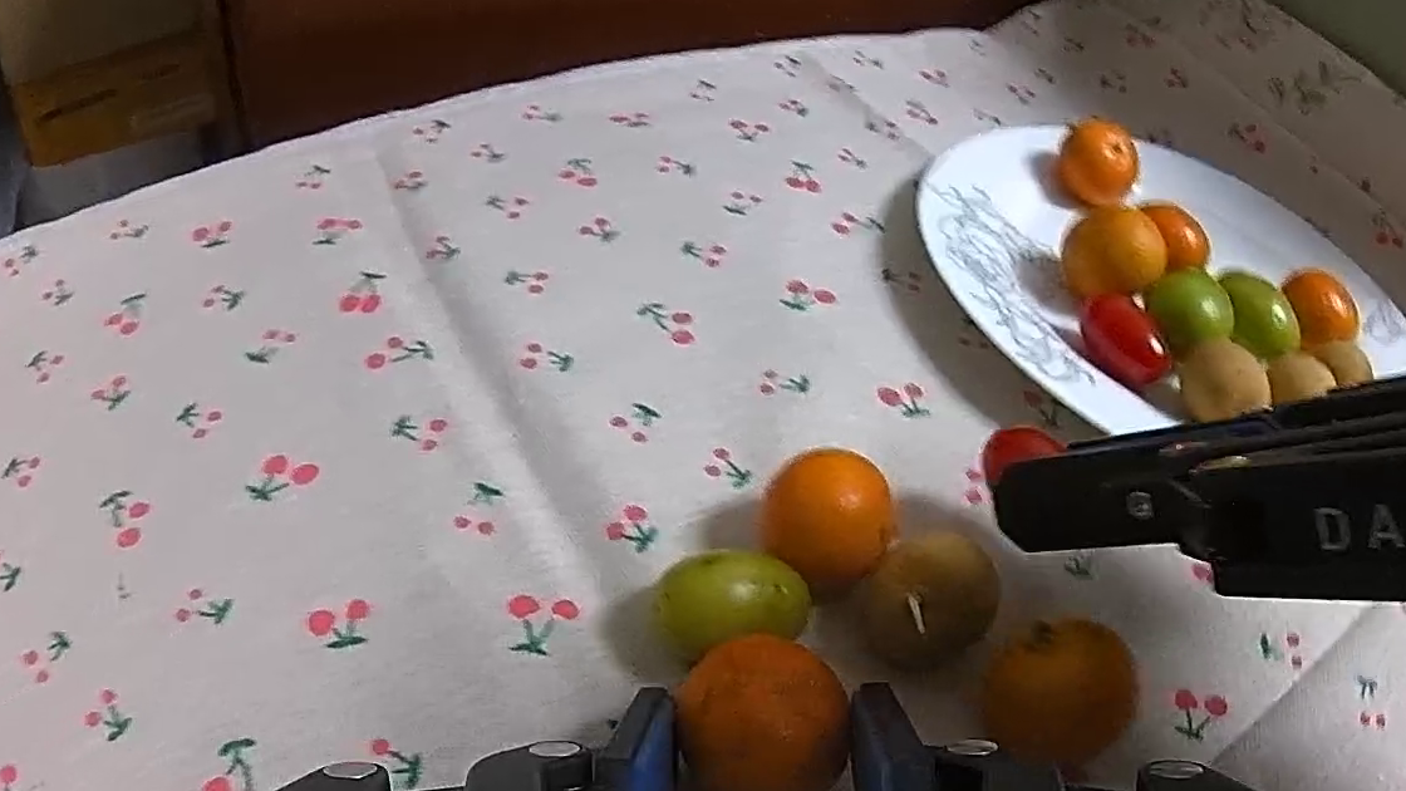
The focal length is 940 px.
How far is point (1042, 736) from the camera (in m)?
0.156
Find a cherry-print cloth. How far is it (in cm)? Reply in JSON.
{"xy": [333, 446], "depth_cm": 21.1}
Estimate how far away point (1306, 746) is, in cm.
19.2
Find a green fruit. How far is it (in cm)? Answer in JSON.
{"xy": [717, 599], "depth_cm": 17.7}
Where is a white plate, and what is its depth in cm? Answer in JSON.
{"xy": [996, 219], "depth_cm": 30.6}
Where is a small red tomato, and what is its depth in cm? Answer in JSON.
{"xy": [1121, 338], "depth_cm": 25.6}
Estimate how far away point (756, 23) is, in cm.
40.7
